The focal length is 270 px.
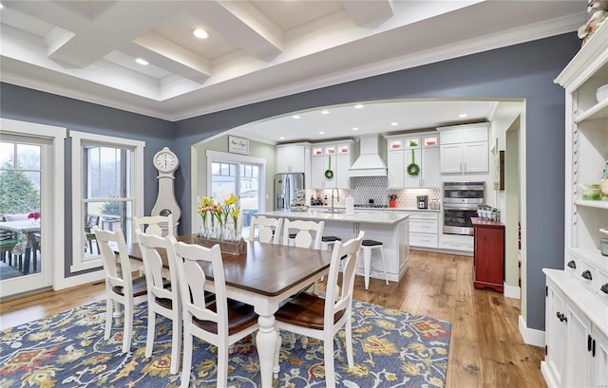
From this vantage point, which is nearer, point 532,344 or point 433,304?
point 532,344

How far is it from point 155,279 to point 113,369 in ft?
2.30

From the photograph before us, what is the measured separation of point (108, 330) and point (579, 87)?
3.92 m

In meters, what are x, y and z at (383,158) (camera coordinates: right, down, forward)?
(1.99, -0.88, 6.85)

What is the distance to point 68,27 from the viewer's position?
2354mm

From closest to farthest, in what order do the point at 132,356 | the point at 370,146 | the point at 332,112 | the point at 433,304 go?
the point at 132,356 < the point at 433,304 < the point at 332,112 < the point at 370,146

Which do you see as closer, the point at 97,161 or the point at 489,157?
the point at 97,161

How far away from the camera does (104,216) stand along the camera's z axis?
4.09 metres

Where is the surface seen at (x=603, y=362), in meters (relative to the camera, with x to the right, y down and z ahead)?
(1.30, 0.73, 1.18)

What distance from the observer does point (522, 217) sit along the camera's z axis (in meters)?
2.39

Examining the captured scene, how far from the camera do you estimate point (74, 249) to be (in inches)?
143

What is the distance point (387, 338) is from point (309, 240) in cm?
111

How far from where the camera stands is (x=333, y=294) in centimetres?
168

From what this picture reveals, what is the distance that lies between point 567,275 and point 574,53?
5.57 ft

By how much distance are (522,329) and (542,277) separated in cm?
52

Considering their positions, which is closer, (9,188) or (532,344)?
(532,344)

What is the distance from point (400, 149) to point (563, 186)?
4.33 metres

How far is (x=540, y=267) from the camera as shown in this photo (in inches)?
88.0

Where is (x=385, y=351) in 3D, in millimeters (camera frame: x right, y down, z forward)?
(653, 1268, 2197)

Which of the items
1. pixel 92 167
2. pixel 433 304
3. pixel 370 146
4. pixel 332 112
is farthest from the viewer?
pixel 370 146

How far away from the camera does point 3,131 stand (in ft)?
10.1

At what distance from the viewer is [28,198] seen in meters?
3.39

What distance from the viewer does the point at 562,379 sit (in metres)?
1.56
